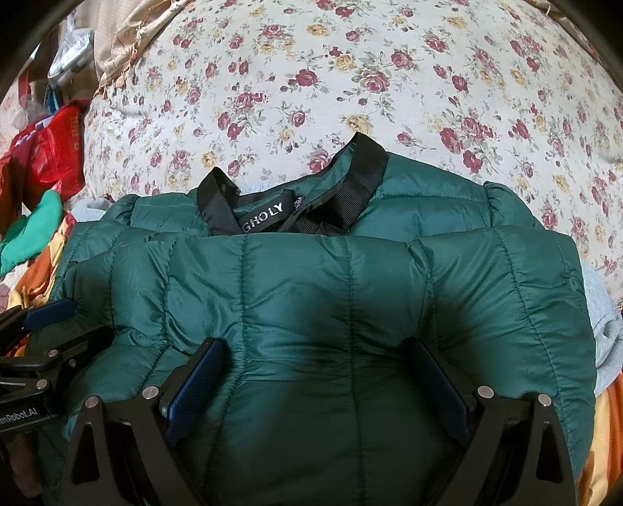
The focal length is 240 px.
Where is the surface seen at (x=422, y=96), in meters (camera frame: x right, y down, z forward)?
(0.112, -0.184, 0.177)

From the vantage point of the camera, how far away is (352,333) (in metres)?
0.11

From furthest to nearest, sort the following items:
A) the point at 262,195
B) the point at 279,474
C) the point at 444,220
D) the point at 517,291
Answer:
the point at 262,195
the point at 444,220
the point at 517,291
the point at 279,474

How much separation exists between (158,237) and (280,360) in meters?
0.12

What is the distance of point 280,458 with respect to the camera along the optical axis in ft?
0.23

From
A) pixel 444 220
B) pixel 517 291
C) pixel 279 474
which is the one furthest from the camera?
pixel 444 220

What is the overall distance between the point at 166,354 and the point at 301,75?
0.29 metres

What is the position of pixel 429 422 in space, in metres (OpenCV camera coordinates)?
(0.048, 0.061, 0.078)

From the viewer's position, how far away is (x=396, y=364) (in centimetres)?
10.8

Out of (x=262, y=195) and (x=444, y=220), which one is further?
(x=262, y=195)

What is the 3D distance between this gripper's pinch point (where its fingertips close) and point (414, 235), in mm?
88

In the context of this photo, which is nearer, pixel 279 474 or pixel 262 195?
pixel 279 474

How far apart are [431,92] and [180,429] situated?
1.033 ft

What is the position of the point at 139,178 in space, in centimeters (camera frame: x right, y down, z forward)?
(-27.5, -15.3, 28.2)

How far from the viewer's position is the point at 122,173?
29.3 cm

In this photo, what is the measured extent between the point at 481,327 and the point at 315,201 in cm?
13.0

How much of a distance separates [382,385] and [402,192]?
0.12 meters

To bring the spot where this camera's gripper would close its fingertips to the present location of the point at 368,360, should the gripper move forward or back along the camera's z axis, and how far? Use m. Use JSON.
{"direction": "back", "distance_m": 0.021}

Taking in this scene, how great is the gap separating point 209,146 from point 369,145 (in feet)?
0.66

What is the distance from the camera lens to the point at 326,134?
0.21 meters

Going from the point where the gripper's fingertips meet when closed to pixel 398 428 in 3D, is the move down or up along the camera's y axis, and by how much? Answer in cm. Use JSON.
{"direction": "down", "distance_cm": 2.6}

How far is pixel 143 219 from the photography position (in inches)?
7.43

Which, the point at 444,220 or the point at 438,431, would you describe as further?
the point at 444,220

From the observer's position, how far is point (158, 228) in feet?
0.60

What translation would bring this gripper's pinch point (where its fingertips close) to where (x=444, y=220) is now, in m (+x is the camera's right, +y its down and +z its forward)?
(0.084, -0.073, 0.008)

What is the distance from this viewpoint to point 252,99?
220mm

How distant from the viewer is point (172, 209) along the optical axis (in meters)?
0.19
